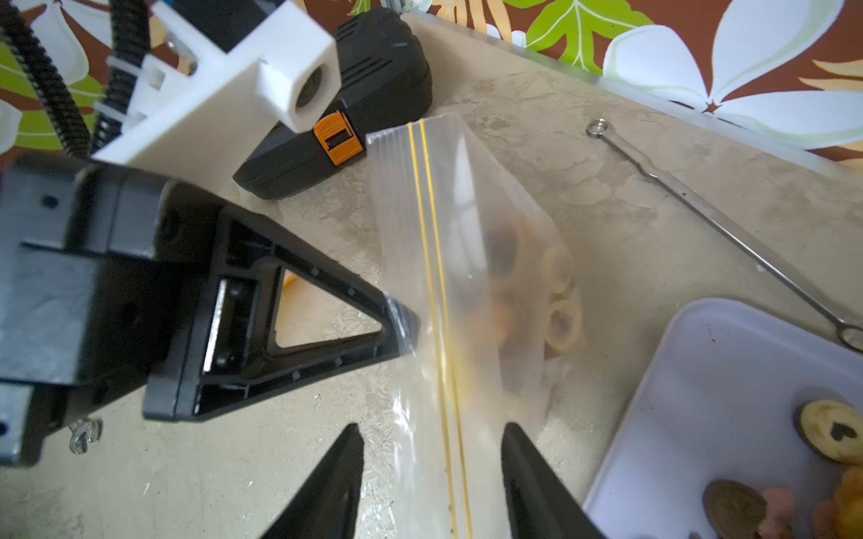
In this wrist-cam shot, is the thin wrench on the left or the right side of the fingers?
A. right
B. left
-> A
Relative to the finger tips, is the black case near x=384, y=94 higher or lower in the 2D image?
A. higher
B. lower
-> A
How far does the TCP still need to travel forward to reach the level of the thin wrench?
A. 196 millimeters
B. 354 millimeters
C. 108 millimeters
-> A
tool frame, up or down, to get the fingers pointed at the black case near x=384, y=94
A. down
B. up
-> B
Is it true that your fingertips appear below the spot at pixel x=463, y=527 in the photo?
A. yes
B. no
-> B
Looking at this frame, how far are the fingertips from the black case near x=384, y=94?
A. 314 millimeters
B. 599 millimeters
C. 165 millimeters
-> A
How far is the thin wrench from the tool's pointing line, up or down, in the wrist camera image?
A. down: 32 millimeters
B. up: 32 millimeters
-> B
